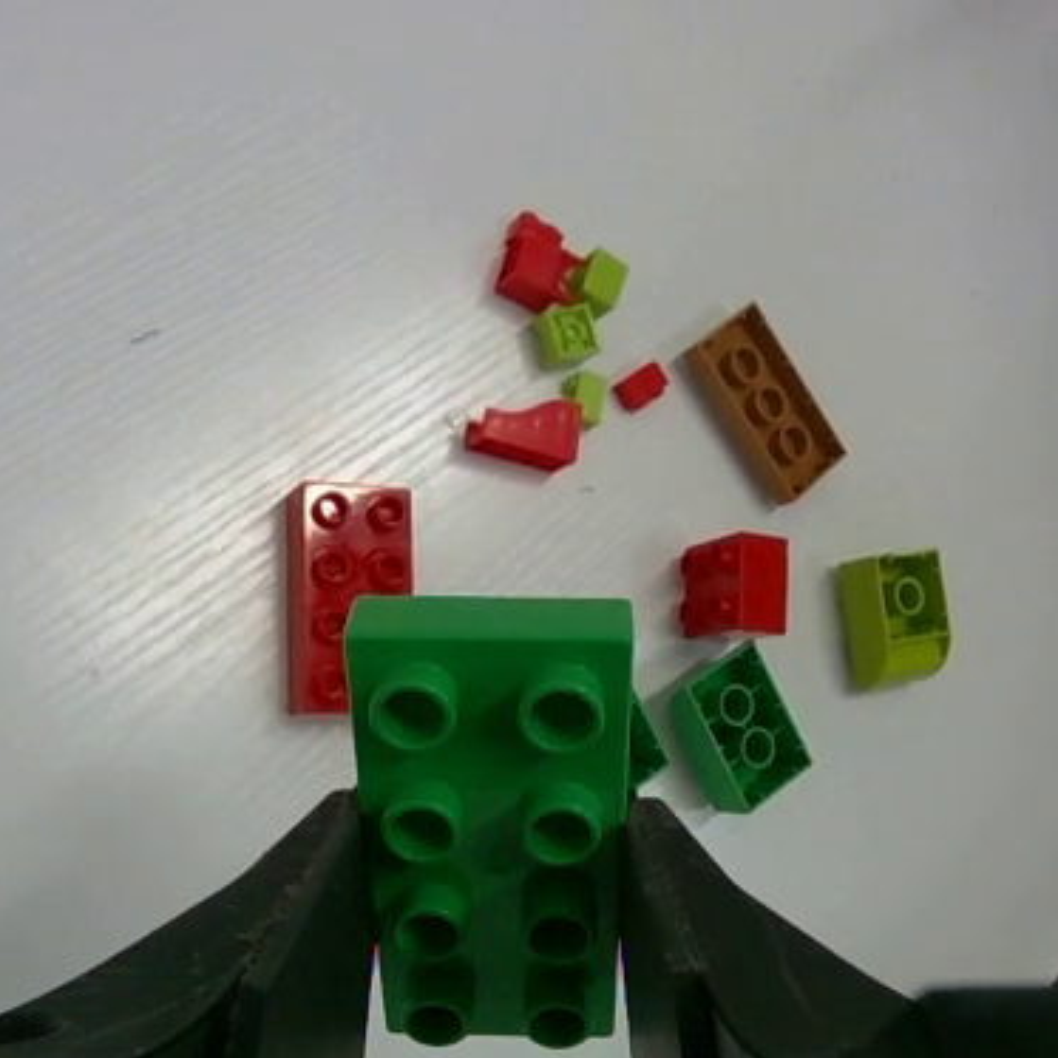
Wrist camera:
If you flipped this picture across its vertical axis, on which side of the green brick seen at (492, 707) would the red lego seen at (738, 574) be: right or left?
left
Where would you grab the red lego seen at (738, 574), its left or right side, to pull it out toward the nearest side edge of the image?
right
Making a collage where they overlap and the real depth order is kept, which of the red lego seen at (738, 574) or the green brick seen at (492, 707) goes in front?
the green brick
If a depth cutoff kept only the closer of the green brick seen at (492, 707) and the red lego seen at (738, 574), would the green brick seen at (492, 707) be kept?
yes
